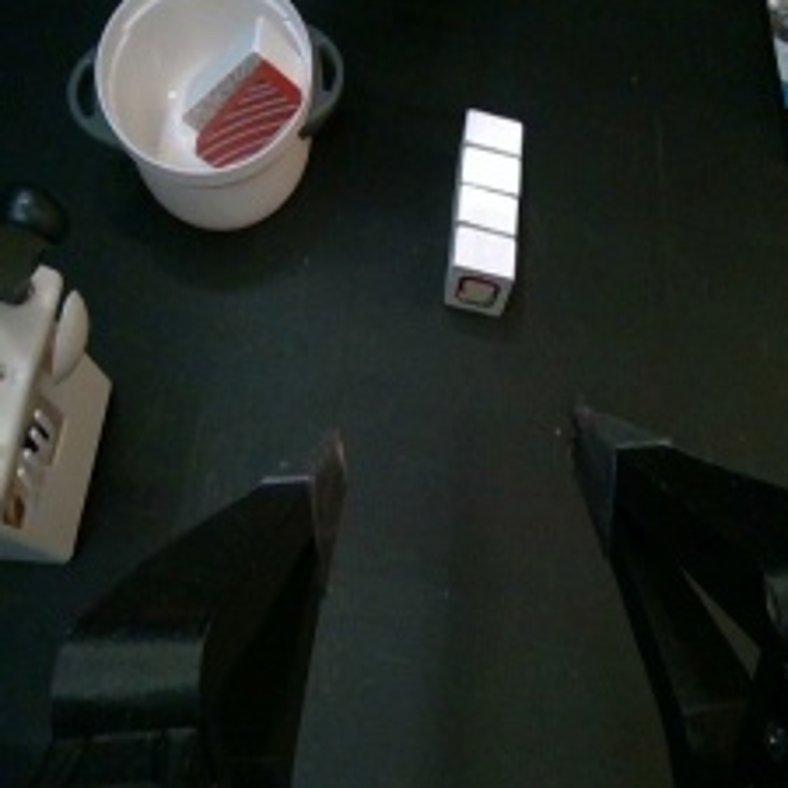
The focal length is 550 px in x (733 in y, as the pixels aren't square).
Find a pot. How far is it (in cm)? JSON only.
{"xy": [155, 82], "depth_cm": 32.4}
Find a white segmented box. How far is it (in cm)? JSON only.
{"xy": [488, 208], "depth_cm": 32.4}
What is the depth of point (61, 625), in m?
0.262
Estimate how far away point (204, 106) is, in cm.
31.3
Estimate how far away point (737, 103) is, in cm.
42.6
